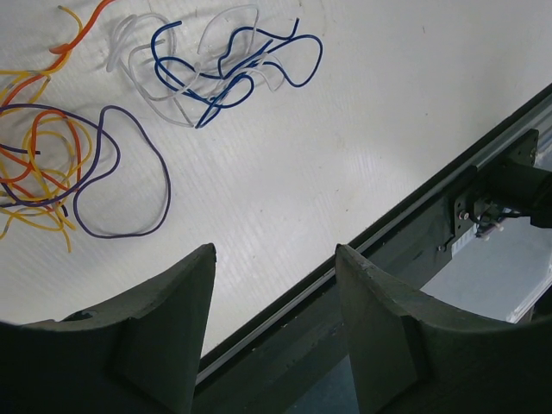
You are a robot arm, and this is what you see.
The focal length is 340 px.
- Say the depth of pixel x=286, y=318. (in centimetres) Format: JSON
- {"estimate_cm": 35.8}
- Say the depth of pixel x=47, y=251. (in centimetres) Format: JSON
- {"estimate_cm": 20.8}
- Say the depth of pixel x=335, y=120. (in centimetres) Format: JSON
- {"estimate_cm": 29.4}
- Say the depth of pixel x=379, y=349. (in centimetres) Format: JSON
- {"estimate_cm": 8.6}
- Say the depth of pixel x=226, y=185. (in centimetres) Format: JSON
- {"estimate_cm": 26.0}
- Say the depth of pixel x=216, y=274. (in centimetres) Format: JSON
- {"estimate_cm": 28.6}
